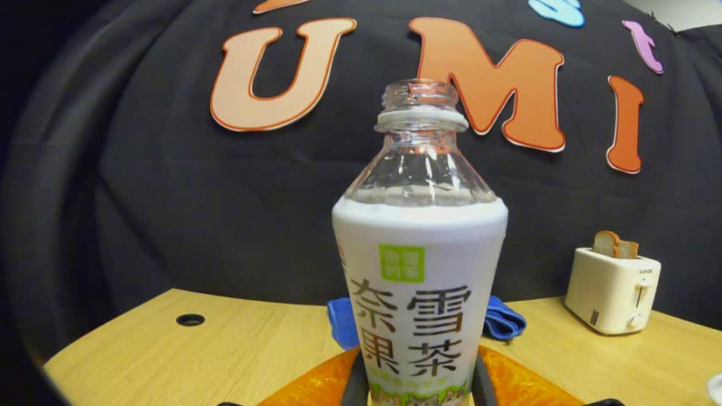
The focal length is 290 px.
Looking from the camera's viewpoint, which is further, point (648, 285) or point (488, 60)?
point (488, 60)

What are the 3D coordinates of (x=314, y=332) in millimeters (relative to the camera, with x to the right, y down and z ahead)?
(-83, 229, 396)

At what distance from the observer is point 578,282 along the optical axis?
0.423m

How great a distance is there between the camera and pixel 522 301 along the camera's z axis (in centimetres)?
51.0

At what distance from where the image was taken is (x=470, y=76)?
47.0cm

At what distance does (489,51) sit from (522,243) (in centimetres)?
47.9

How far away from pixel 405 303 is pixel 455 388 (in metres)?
0.059

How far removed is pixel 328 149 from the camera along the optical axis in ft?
1.569

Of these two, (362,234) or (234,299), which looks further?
(234,299)

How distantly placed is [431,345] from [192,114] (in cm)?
62.0

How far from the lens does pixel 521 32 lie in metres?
0.469

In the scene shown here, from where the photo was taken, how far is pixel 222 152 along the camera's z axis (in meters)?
0.480

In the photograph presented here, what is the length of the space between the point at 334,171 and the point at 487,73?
1.243 feet

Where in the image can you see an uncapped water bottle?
[420,276]

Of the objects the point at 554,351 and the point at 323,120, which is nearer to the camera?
the point at 554,351

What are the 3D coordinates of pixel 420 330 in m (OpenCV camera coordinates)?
(0.017, 0.044, 0.075)

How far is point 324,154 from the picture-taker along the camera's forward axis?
1.571 ft

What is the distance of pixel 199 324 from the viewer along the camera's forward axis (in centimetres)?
37.0
